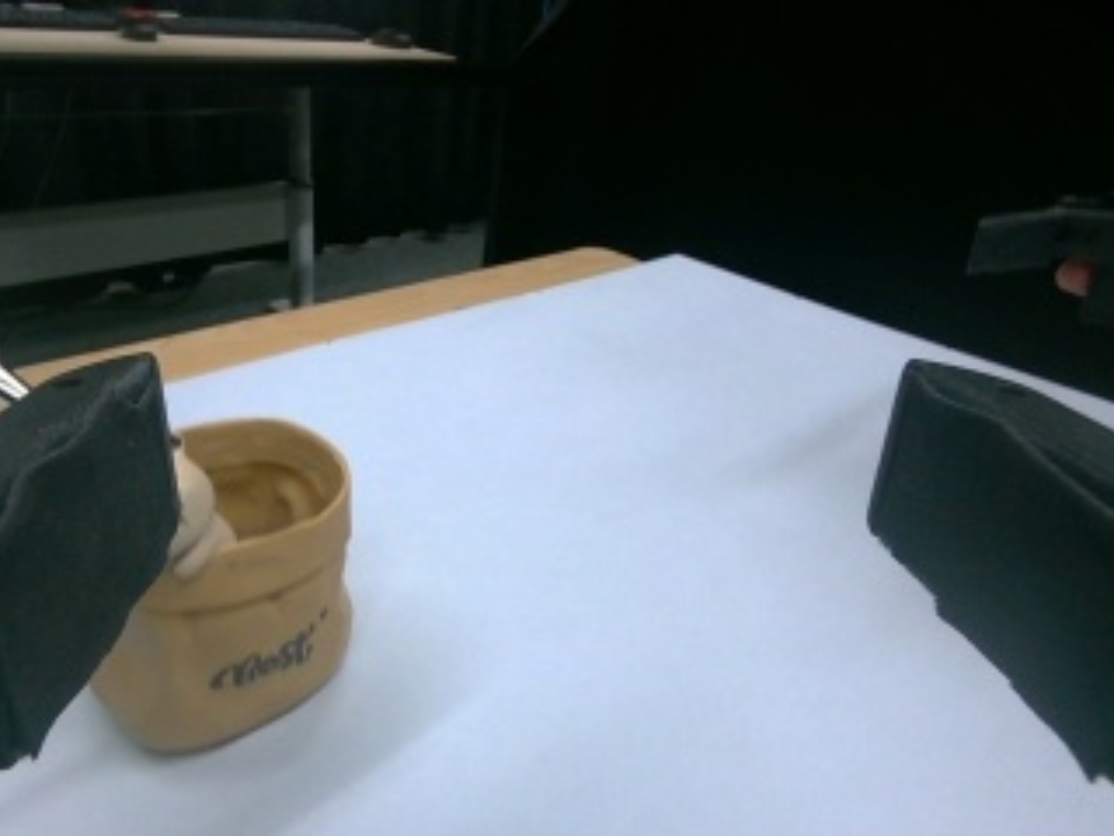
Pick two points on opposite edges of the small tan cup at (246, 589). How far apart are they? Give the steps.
True size ≈ 10.4 cm
Edge pixels: (187, 751), (304, 431)
Size in pixels = √((304 - 187)² + (751 - 431)²) = 341 px
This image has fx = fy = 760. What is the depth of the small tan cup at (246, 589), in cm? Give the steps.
Depth = focal length × true size / size in pixels = 760 × 10.4 / 341 = 23.2 cm
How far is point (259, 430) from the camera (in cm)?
25.8
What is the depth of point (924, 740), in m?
0.26
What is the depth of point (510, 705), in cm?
26.0
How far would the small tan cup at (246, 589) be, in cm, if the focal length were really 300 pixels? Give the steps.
Depth = focal length × true size / size in pixels = 300 × 10.4 / 341 = 9.1 cm
